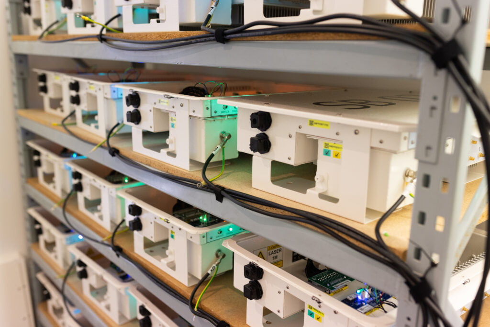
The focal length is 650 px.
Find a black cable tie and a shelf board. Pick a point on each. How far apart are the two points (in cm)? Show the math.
Black cable tie: at (446, 53), depth ≈ 98.6 cm
Shelf board: at (240, 216), depth ≈ 134.3 cm
Gap in the image plane ≈ 41.9 cm
Depth gap = 134.3 − 98.6 = 35.7 cm
Distance = √(gap in the image plane² + depth gap²) = √(41.9² + 35.7²) = 55.0 cm
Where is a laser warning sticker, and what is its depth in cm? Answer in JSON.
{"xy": [271, 254], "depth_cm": 149.3}
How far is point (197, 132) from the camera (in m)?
1.504
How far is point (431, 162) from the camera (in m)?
1.035
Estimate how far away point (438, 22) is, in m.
1.006
